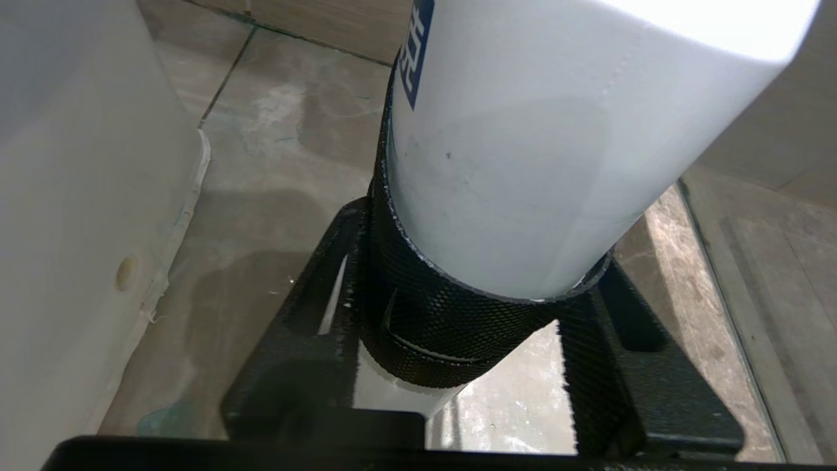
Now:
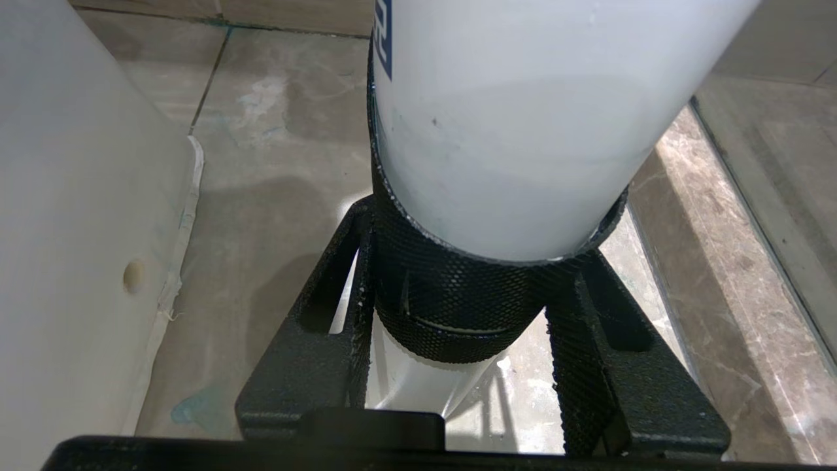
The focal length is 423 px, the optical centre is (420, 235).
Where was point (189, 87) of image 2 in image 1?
[206, 79]
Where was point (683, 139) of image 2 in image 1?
[672, 224]
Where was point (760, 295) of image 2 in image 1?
[727, 385]
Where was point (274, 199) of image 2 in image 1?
[277, 210]
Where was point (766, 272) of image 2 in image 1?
[734, 364]
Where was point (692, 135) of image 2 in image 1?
[680, 221]
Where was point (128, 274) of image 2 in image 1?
[121, 270]
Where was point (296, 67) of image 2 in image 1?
[316, 81]
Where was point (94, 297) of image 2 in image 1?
[86, 292]
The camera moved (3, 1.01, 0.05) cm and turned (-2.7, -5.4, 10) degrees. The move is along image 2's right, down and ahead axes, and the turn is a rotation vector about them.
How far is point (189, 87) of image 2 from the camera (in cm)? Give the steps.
Match in image 1: (206, 79)
Lens distortion: small
Corrected for the turn = (206, 79) rotated by (2.7, 5.4, -10) degrees = (226, 99)
Parallax in x = 226 - 189 = 37 px
Pixels from centre = 226 - 420 = -194 px
Depth = (focal length × move right - pixels from centre × move ahead) / parallax = (423 × 3 - (-194) × 0.05) / 37 = (1269 - (-9.7)) / 37 = 1278.7 / 37 = 34.6 cm
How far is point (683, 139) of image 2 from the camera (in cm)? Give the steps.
Match in image 1: (672, 224)
Lens distortion: small
Corrected for the turn = (672, 224) rotated by (2.7, 5.4, -10) degrees = (723, 152)
Parallax in x = 723 - 683 = 40 px
Pixels from centre = 723 - 420 = 303 px
Depth = (focal length × move right - pixels from centre × move ahead) / parallax = (423 × 3 - 303 × 0.05) / 40 = (1269 - 15.15) / 40 = 1253.85 / 40 = 31.3 cm
